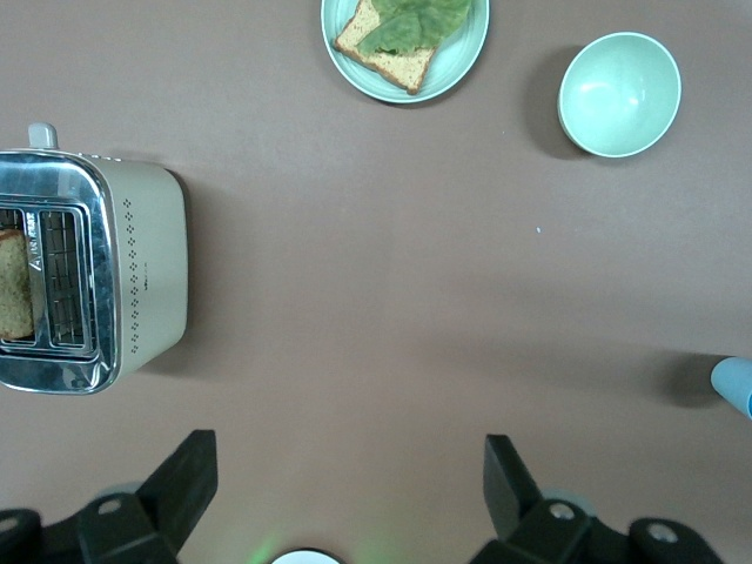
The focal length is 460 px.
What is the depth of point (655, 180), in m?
0.578
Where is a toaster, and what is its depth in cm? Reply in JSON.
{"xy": [100, 220], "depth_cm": 43.8}
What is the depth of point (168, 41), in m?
0.572
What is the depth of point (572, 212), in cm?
59.0
